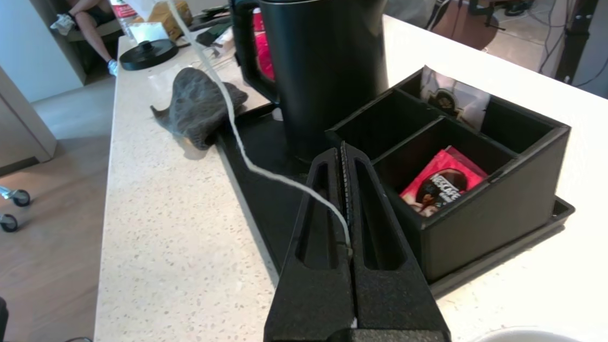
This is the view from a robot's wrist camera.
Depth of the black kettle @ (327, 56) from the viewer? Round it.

Estimated at 32 cm.

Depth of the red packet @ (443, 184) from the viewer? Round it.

Estimated at 27 cm.

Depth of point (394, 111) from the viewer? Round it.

Estimated at 36 cm.

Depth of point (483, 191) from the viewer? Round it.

Estimated at 22 cm.

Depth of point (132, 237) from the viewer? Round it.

Estimated at 39 cm.

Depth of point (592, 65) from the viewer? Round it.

Estimated at 138 cm.

